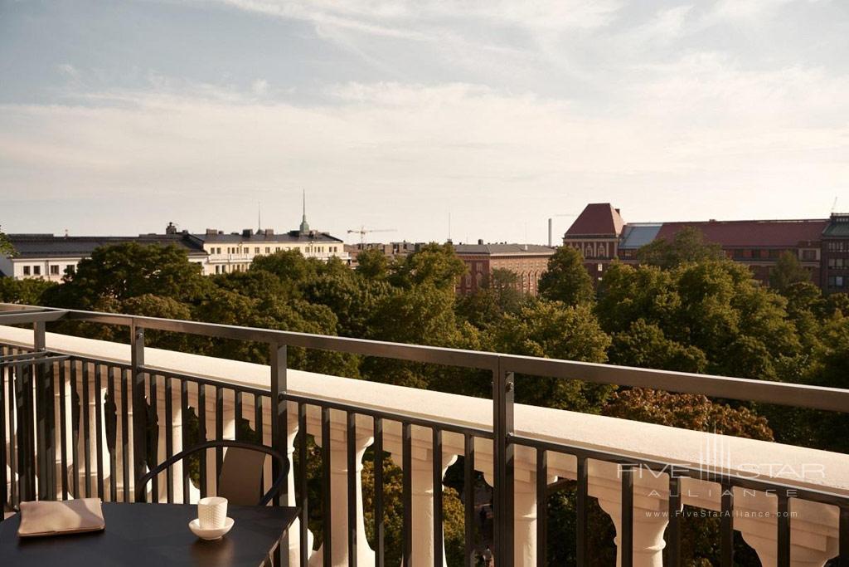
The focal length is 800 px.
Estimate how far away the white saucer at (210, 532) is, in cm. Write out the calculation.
Endpoints: (188, 526), (234, 524)
Real size ~ 11.2 cm
Apparent size = sqrt((234 - 188)**2 + (526 - 524)**2) = 46 px
Depth = focal length * real size / apparent size = 800 * 11.2 / 46 = 194.8 cm
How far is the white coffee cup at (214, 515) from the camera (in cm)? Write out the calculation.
Endpoints: (212, 496), (212, 529)
Real size ~ 8.0 cm
Apparent size = 529 - 496 = 33 px
Depth = focal length * real size / apparent size = 800 * 8.0 / 33 = 193.9 cm
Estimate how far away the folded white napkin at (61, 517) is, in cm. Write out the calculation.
Endpoints: (20, 520), (103, 515)
Real size ~ 20.9 cm
Apparent size = sqrt((103 - 20)**2 + (520 - 515)**2) = 83 px
Depth = focal length * real size / apparent size = 800 * 20.9 / 83 = 201.4 cm
